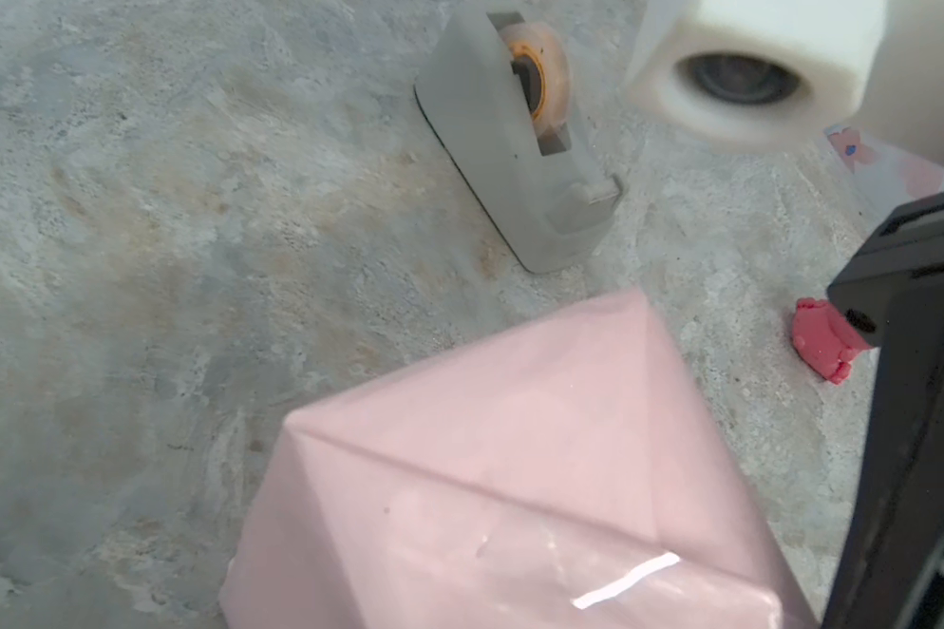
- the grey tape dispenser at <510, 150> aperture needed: 61 millimeters
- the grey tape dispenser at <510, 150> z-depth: 292 millimeters
